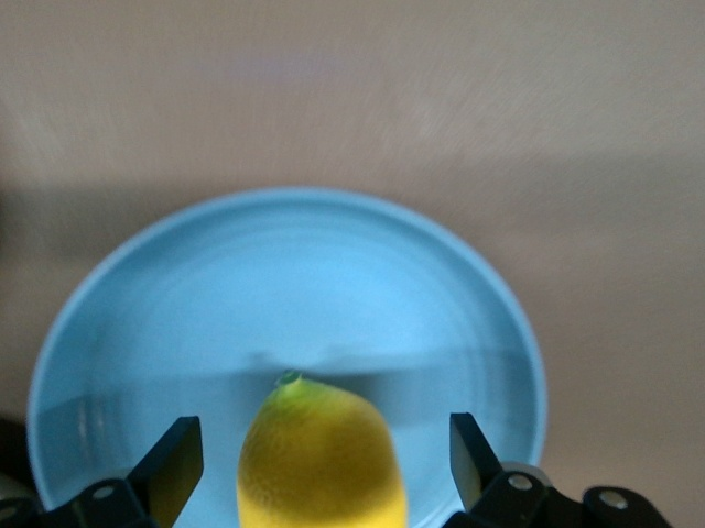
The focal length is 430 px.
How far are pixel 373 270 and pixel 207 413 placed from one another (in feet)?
0.317

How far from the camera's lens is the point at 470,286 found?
0.594ft

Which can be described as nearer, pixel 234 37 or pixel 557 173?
pixel 234 37

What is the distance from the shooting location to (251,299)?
17.7 centimetres

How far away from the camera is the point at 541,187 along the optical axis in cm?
19.0

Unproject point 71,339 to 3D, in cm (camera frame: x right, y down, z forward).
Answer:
(-10.7, 2.8, 15.9)

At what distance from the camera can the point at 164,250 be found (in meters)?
0.160

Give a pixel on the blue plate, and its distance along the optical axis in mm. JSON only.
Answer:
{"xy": [331, 286], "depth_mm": 179}

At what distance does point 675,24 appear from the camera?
179 millimetres

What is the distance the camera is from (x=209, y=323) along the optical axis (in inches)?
7.00

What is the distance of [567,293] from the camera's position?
20.3cm

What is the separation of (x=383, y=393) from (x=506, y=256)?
0.084m

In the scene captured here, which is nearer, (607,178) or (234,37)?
(234,37)

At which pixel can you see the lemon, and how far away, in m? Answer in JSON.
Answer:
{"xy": [316, 458], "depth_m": 0.139}

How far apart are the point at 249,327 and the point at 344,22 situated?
0.129 metres

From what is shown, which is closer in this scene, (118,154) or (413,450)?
(118,154)

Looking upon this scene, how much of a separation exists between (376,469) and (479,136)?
0.138 meters

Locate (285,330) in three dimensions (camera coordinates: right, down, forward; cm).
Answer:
(-3.0, 2.8, 18.2)

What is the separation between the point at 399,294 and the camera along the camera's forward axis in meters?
0.181
